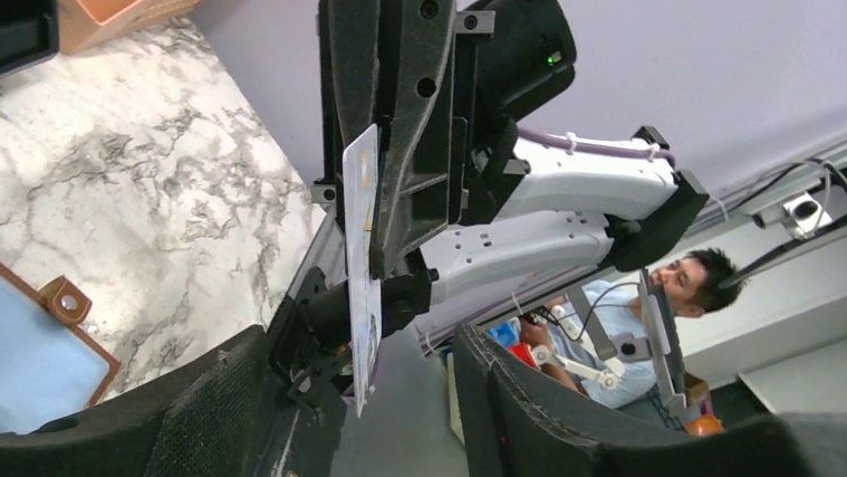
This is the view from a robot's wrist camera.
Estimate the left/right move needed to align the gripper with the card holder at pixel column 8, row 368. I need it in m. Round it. Left 0.18 metres
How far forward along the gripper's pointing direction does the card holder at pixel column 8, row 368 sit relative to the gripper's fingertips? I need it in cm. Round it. 4 centimetres
